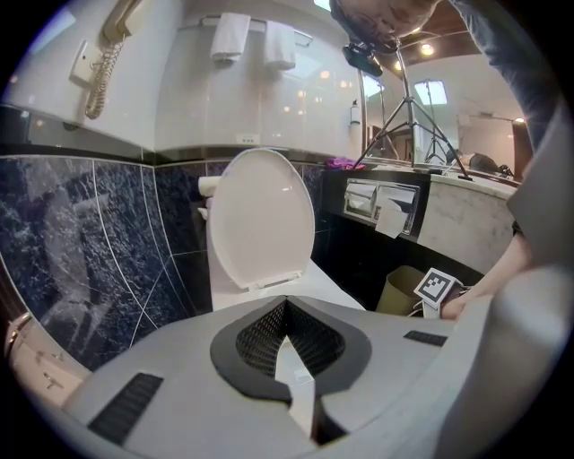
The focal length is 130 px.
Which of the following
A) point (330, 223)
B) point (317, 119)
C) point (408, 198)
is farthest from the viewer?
point (330, 223)

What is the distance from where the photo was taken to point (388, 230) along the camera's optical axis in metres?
0.426

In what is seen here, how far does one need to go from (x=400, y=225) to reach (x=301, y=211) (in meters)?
0.355

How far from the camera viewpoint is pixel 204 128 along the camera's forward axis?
0.439 m

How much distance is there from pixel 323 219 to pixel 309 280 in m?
0.476

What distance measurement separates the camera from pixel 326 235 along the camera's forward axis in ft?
2.922

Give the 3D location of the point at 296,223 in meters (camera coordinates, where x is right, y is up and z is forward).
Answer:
(0.046, 0.015, 0.479)

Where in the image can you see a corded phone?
[108,54]

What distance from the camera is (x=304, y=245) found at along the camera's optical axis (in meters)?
0.496

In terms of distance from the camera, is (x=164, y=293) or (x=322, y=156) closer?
(x=164, y=293)

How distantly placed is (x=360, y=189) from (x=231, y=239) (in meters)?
0.538

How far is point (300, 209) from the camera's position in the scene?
478 millimetres

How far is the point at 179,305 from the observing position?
0.499 m

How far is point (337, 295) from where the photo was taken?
0.395 metres

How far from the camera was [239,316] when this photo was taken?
0.072 meters

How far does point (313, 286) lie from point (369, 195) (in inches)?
16.22

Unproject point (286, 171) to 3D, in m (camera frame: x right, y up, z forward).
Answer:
(0.010, 0.193, 0.444)

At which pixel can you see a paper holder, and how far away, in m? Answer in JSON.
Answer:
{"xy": [381, 200], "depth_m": 0.441}

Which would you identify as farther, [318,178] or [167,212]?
[318,178]
